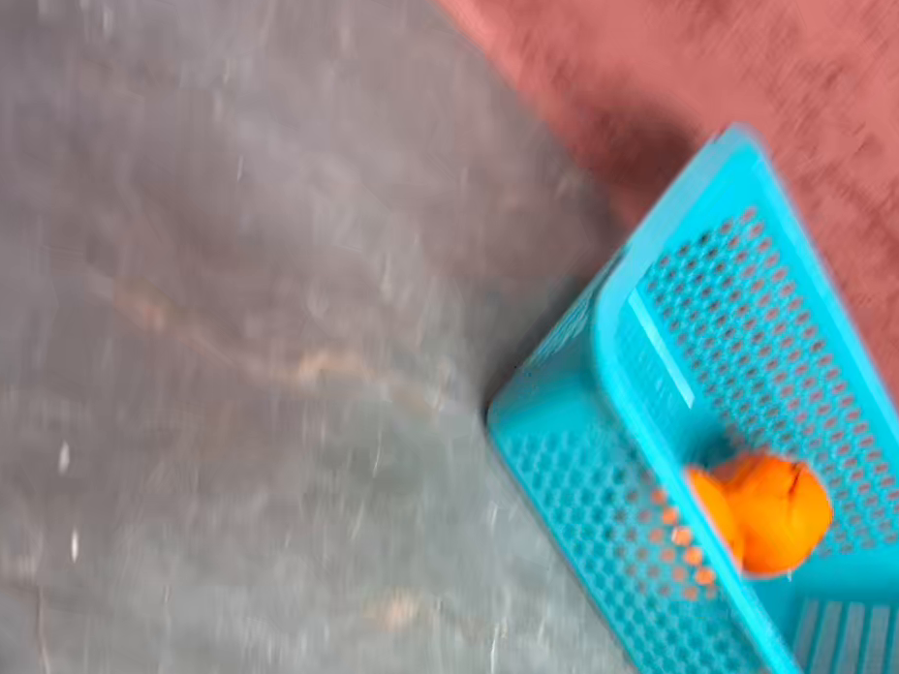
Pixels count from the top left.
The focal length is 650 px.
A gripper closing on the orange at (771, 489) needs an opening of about 5.7 cm.
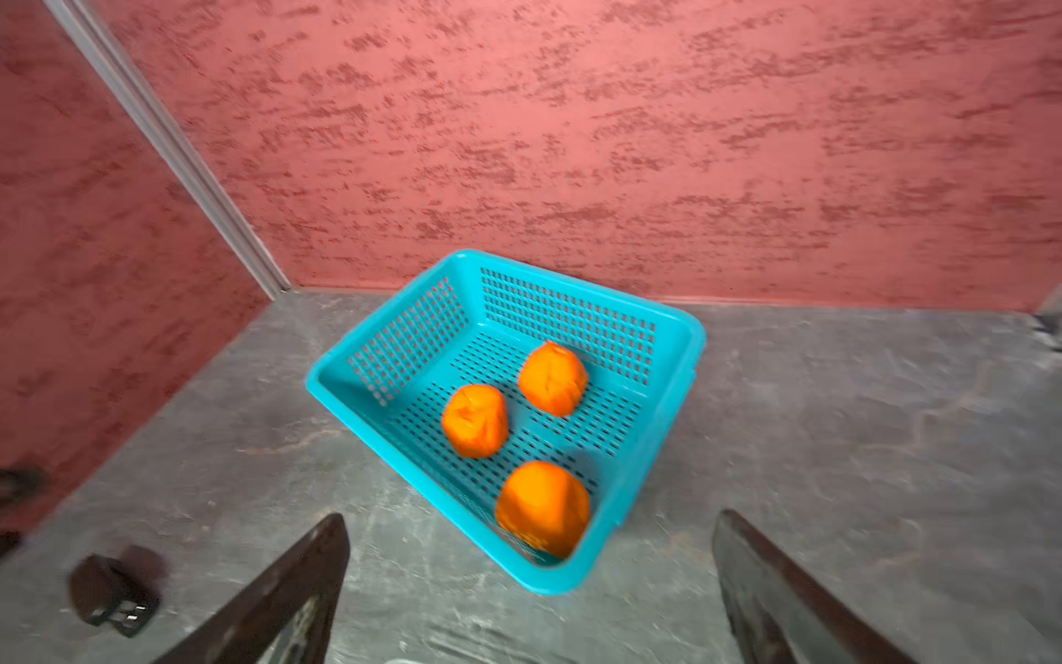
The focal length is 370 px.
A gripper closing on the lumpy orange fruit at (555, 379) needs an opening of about 7.1 cm.
